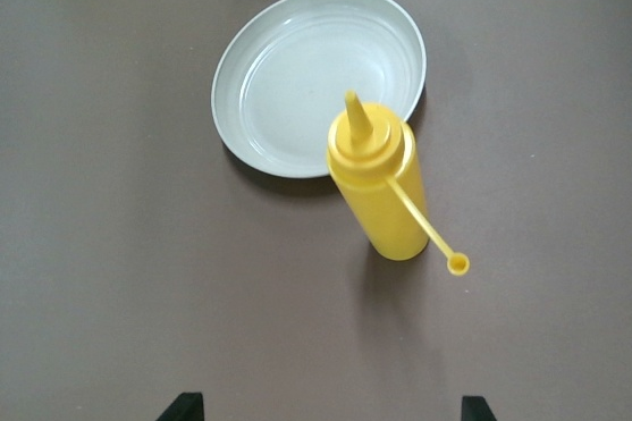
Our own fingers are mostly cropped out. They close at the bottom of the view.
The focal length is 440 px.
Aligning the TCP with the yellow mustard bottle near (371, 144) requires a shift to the right.
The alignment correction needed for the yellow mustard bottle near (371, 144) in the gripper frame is 1.4 centimetres right and 10.2 centimetres up.
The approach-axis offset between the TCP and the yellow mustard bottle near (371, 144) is 5.9 centimetres.
